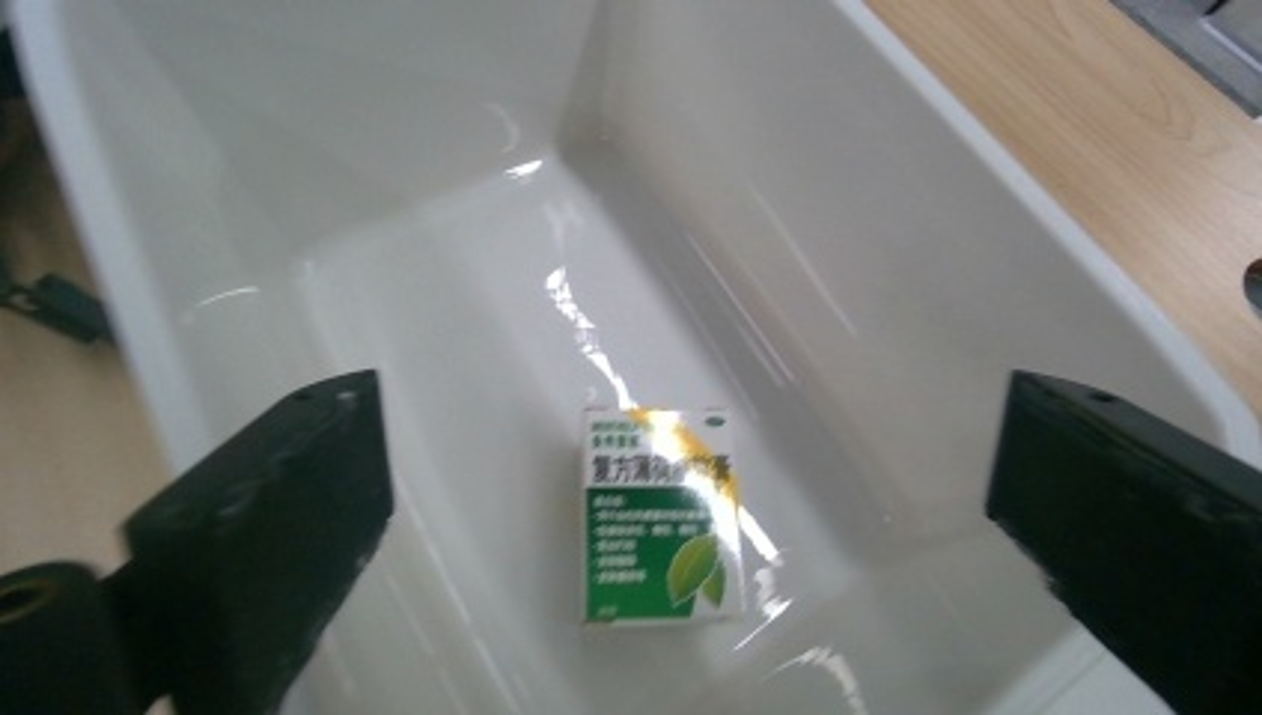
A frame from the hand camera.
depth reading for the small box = 0.20 m
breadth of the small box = 0.05 m
